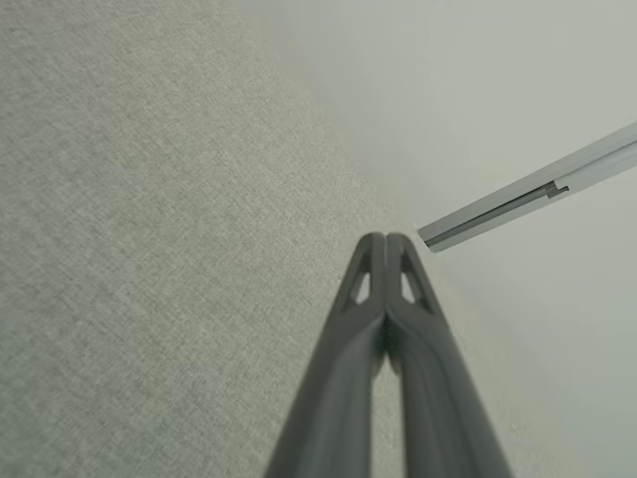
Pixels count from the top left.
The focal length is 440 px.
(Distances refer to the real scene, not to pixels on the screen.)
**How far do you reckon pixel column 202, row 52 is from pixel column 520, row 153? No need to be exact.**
0.54m

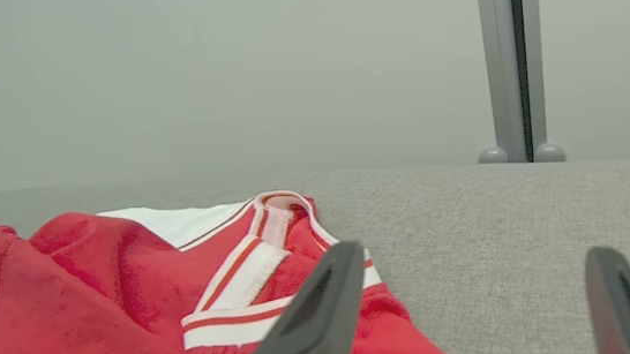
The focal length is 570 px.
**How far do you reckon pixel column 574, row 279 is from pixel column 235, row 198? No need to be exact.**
0.28m

